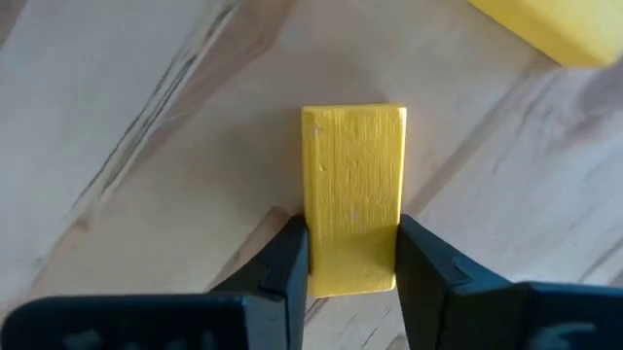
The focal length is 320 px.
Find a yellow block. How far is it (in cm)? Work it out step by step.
Position in the image: (353, 198)
Edges: (353, 105), (358, 292)
Apparent size = √((358 − 353)² + (292 − 105)²) = 187 px
True size ≈ 5.9 cm
Distance = focal length × true size / apparent size = 320 × 5.9 / 187 = 10.1 cm
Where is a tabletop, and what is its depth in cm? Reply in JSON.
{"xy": [118, 146], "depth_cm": 9.4}
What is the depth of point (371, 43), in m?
0.091
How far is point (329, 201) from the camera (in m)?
0.093
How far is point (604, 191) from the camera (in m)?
0.114
